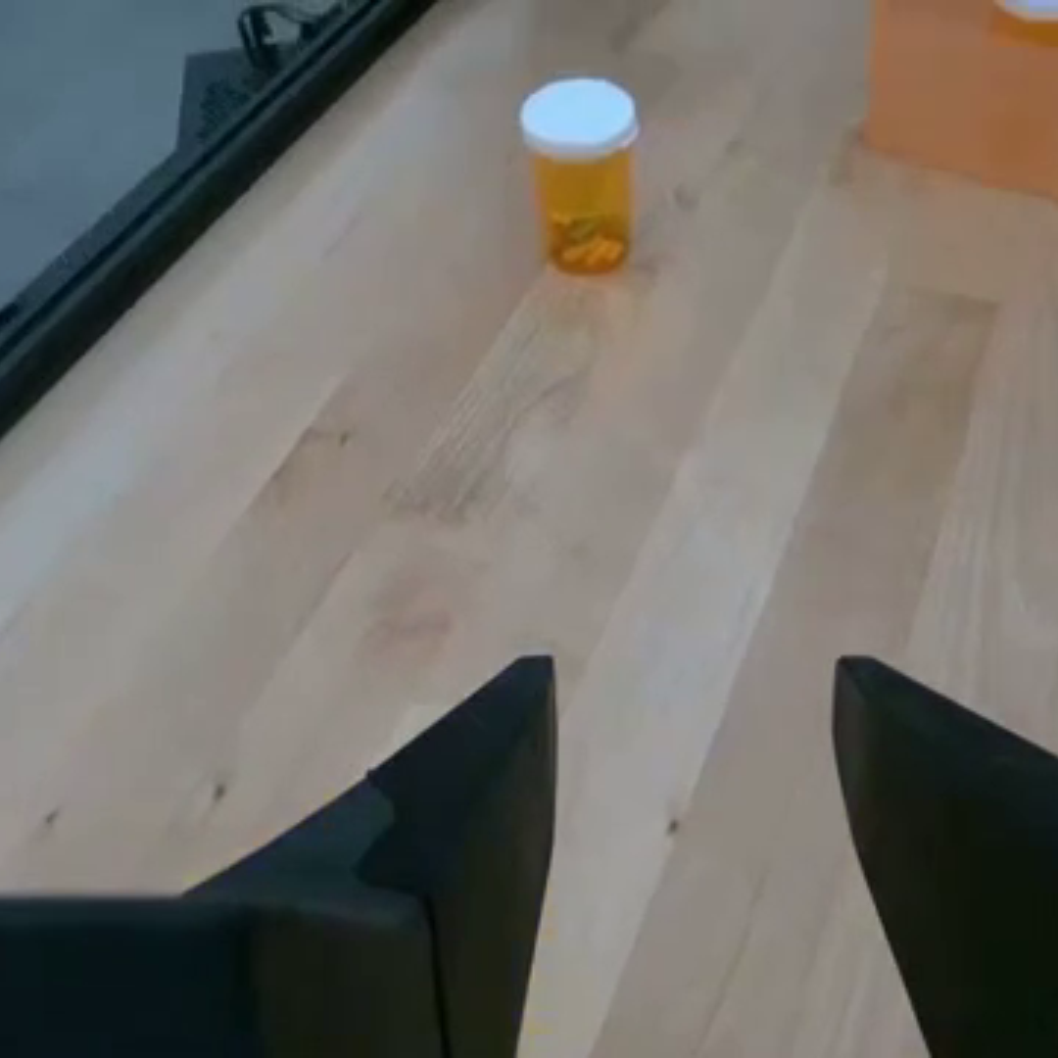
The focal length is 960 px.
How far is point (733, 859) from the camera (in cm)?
27.2
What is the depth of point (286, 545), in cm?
33.8
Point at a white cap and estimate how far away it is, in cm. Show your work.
Location: (583, 113)
Edge pixels: (521, 120), (636, 120)
Apparent size = 636 − 521 = 115 px
Actual size ≈ 4.4 cm
Distance from the camera = focal length × actual size ÷ apparent size = 960 × 4.4 ÷ 115 = 36.7 cm
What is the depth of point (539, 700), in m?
0.09
